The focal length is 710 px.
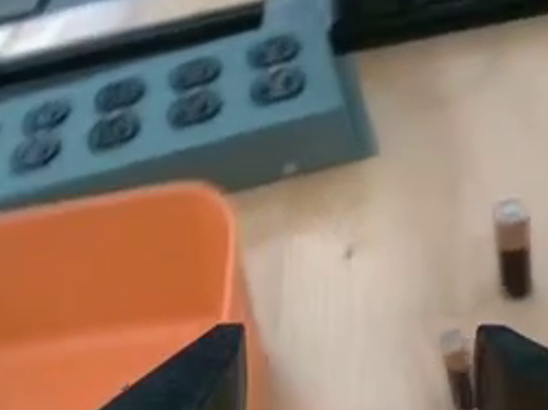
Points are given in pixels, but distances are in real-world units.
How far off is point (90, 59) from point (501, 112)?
0.326 m

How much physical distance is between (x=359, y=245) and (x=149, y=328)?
0.367 ft

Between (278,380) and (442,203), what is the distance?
4.94 inches

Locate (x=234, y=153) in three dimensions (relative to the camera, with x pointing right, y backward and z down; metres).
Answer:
(-0.021, -0.399, -0.028)

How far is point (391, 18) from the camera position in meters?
0.478

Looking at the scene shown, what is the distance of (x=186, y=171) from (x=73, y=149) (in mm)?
75

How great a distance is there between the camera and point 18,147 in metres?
0.443

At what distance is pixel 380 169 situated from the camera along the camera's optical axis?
1.296ft

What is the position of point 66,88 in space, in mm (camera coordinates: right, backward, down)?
(-138, -483, -78)

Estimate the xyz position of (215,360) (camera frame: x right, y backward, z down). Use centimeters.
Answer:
(-0.7, -8.8, 1.9)

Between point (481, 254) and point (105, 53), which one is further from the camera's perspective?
point (105, 53)

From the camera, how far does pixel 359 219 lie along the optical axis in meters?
0.371

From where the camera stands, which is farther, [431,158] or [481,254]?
[431,158]

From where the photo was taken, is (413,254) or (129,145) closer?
(413,254)

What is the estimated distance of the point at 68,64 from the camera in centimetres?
57.2

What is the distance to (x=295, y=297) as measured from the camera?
13.58 inches

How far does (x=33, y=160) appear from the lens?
428 millimetres

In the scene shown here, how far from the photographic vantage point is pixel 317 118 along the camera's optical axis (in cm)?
38.7

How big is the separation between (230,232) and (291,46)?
7.62 inches

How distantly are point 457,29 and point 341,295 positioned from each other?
0.757 ft

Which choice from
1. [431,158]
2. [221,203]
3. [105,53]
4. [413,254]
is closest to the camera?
[221,203]

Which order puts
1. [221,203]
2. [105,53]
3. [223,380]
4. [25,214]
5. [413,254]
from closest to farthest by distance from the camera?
[223,380] < [221,203] < [25,214] < [413,254] < [105,53]

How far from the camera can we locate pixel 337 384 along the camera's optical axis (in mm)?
301
